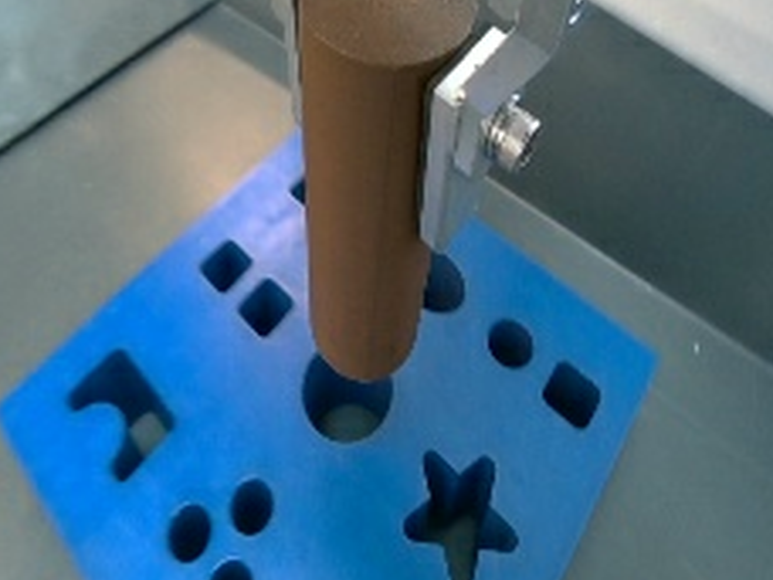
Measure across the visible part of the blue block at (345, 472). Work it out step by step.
Actual size ≈ 24.0 cm
Edges: (70, 342), (560, 574)
Size in pixels = √((560 − 70)² + (574 − 342)²) = 542 px
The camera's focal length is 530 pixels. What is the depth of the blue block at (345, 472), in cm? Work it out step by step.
Depth = focal length × actual size / size in pixels = 530 × 24.0 / 542 = 23.5 cm
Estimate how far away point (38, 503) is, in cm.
27.6
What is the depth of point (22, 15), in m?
0.425
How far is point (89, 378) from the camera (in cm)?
25.8
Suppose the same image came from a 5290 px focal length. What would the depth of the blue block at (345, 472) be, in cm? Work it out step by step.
Depth = focal length × actual size / size in pixels = 5290 × 24.0 / 542 = 234.2 cm
